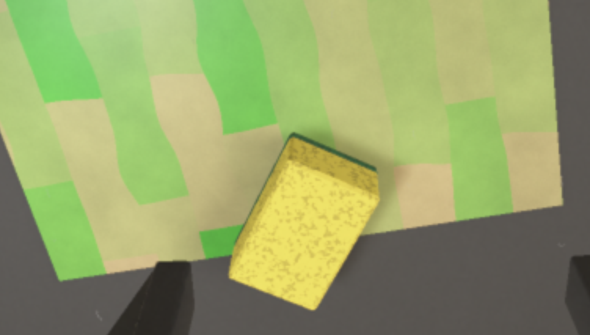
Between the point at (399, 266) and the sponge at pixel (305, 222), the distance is 9.0 centimeters.
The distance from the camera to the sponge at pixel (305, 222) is 48.1 centimeters.
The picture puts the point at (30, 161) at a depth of 51.2 centimeters.
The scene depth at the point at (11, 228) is 53.8 centimeters.
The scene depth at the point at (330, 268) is 49.5 centimeters.
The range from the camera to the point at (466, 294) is 54.8 centimeters.
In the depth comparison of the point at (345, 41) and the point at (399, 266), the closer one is the point at (345, 41).
